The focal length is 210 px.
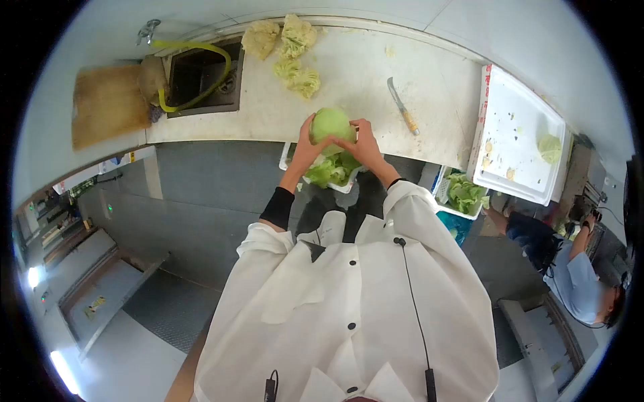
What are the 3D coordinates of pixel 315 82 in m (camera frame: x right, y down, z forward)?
(-0.030, -0.365, 0.523)

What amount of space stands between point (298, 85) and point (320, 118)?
0.144 meters

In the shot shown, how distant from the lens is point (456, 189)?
3.789 feet

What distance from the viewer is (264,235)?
1.302 feet

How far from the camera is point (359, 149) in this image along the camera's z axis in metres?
0.492

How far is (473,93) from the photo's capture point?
505mm

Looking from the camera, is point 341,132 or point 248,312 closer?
point 248,312

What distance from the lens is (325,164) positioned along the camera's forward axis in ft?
3.599

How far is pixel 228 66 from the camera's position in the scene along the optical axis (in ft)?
2.141

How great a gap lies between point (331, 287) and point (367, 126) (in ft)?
1.370

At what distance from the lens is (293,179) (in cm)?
48.4

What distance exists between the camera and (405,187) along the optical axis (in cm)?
42.6

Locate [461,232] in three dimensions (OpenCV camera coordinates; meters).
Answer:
(1.100, 0.207, 1.397)

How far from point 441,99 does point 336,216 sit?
531 millimetres

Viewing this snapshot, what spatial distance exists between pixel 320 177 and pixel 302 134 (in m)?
0.586

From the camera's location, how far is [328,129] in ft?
1.640

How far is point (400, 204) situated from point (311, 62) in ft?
1.650

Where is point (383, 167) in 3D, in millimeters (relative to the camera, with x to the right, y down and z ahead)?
(136, -93, 468)

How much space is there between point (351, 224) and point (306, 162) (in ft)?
0.687

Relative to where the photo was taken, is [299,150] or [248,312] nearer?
[248,312]
